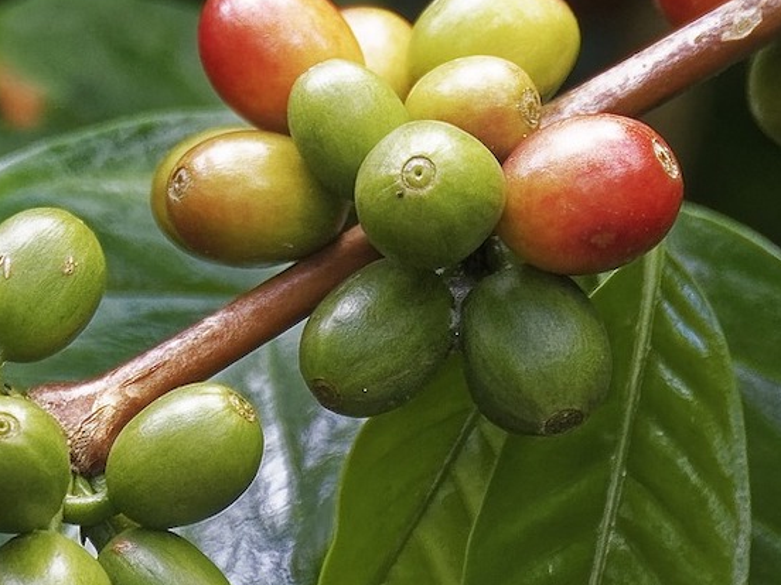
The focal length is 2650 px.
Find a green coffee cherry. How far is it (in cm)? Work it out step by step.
Location: (535, 351)
Edge pixels: (501, 269), (566, 430)
Apparent span = sqrt((566 - 501)^2 + (430 - 269)^2) = 174 px
Actual span: about 1.4 cm
Depth = focal length * actual span / apparent span = 2650 * 1.4 / 174 = 21.3 cm
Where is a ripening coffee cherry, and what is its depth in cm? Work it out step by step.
Location: (589, 194)
Edge pixels: (500, 231), (675, 160)
Apparent span = sqrt((675 - 500)^2 + (231 - 160)^2) = 189 px
Actual span: about 1.5 cm
Depth = focal length * actual span / apparent span = 2650 * 1.5 / 189 = 21.0 cm
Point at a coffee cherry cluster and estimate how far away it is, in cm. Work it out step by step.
Location: (420, 190)
Edge pixels: (200, 27), (610, 358)
Apparent span = sqrt((610 - 200)^2 + (358 - 27)^2) = 527 px
Actual span: about 4.2 cm
Depth = focal length * actual span / apparent span = 2650 * 4.2 / 527 = 21.1 cm
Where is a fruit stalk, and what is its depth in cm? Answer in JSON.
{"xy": [262, 307], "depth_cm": 21.4}
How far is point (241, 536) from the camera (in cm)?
25.3
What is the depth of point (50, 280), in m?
0.213
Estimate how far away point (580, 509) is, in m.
0.240
